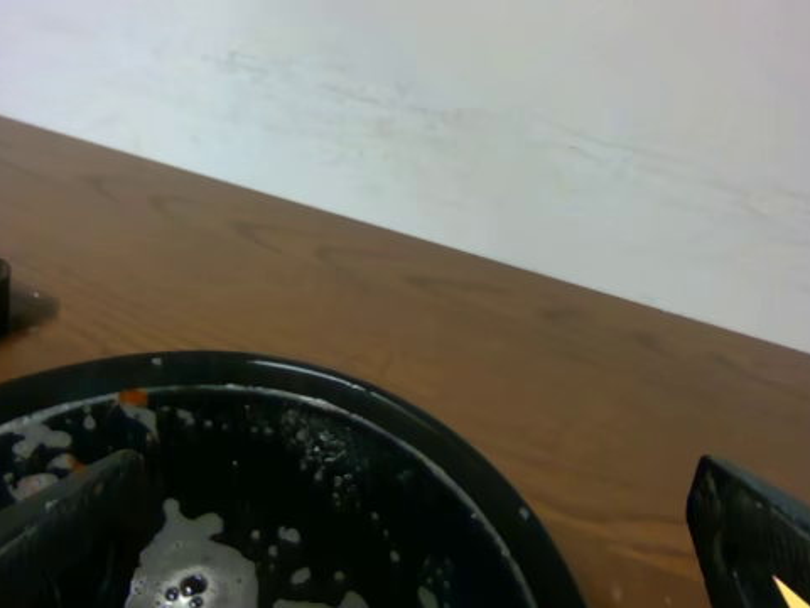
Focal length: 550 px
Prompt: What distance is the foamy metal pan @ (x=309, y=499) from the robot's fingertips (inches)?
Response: 8.5 inches in a straight line.

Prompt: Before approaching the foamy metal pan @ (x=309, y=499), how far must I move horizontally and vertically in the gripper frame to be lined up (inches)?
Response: The gripper should go 2.2 inches to the left and 5.7 inches down.

